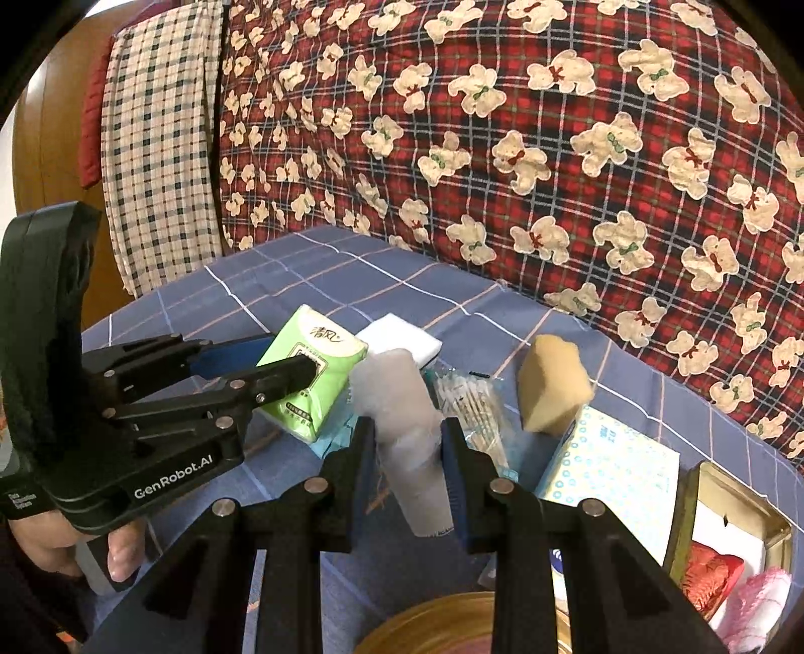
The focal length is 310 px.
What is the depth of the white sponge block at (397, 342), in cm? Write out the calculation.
True span ~ 6.1 cm
Edges: (367, 326), (431, 360)
Apparent span = sqrt((431 - 367)**2 + (360 - 326)**2) = 72 px
Depth = focal length * true span / apparent span = 310 * 6.1 / 72 = 26.3 cm
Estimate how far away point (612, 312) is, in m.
0.319
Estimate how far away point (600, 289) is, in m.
0.313
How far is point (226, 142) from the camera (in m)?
0.628
